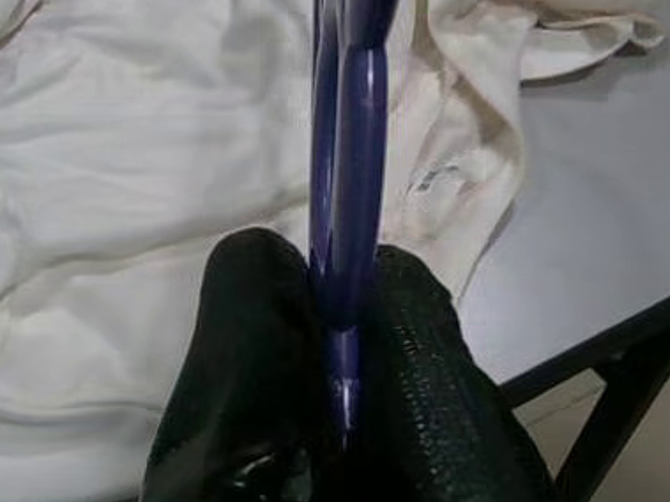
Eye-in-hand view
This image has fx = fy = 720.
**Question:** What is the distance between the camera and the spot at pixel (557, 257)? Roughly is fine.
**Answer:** 24 centimetres

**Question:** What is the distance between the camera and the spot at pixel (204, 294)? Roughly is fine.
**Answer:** 8 centimetres

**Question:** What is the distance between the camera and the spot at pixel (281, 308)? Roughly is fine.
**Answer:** 7 centimetres

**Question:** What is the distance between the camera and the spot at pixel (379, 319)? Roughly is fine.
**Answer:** 7 centimetres

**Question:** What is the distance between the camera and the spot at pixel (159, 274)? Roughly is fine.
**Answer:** 20 centimetres

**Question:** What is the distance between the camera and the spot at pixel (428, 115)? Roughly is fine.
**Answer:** 27 centimetres

